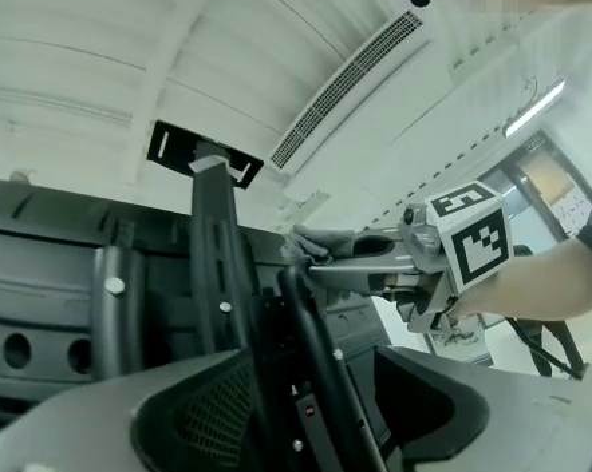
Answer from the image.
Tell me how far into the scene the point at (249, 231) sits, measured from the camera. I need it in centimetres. The depth is 49.9 centimetres.
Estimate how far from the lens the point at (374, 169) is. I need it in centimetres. Depth: 230.2 centimetres.
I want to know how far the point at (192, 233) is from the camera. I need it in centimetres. The depth is 26.6 centimetres.
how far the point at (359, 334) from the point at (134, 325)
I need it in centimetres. Approximately 35.6 centimetres.
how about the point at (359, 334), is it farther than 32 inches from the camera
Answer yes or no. no
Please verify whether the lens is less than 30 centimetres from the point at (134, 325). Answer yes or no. yes
